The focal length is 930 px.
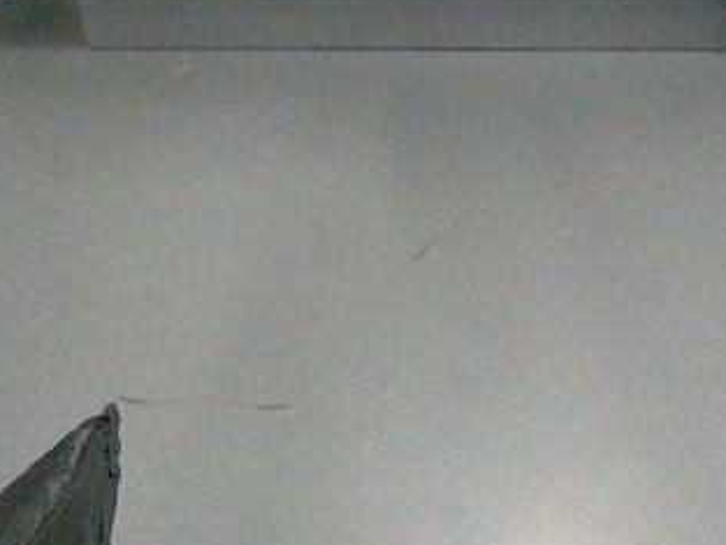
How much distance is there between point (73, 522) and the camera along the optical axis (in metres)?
0.090

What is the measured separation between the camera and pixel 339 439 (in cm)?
93.8

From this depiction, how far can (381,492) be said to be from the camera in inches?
34.54

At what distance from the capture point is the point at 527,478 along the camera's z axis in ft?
2.892
